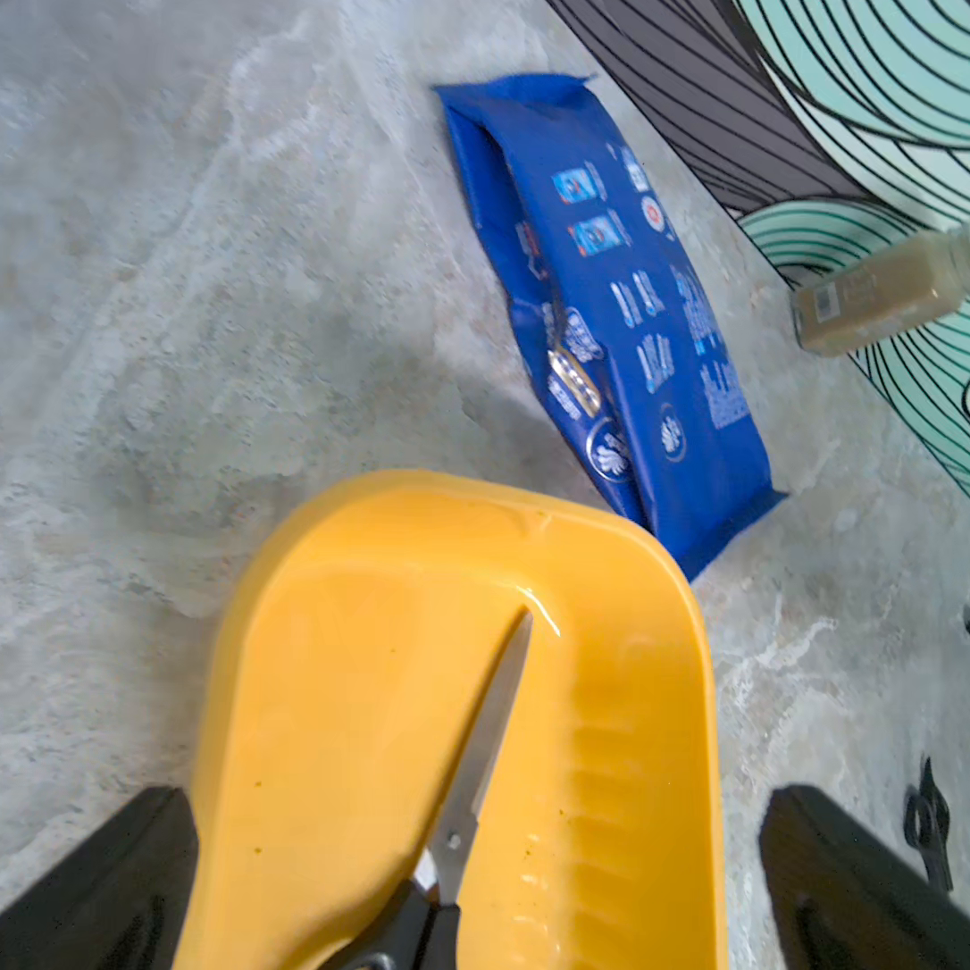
Question: What two moves in the plane perpendicular to the gripper's axis would put the TCP in line with the scissors @ (409, 940)?
Answer: Left by 21 mm, down by 114 mm

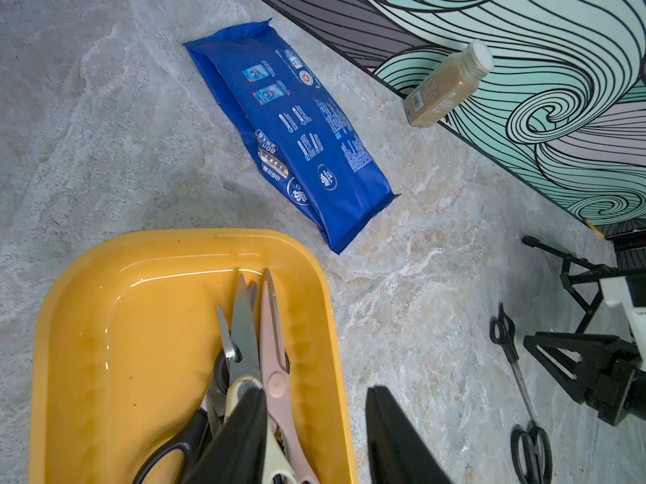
Question: What two moves in the plane perpendicular to the gripper's axis would put the TCP in line with the scissors @ (530, 442)?
Answer: Right by 283 mm, down by 289 mm

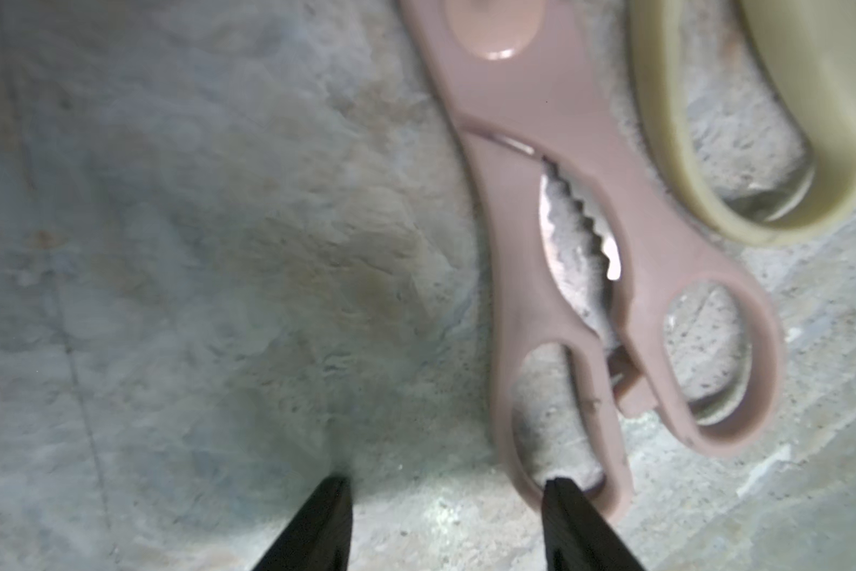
Question: What two moves in the plane perpendicular to the gripper's axis would put the TCP in line with the scissors @ (487, 13)?
Answer: Right by 7 mm, up by 100 mm

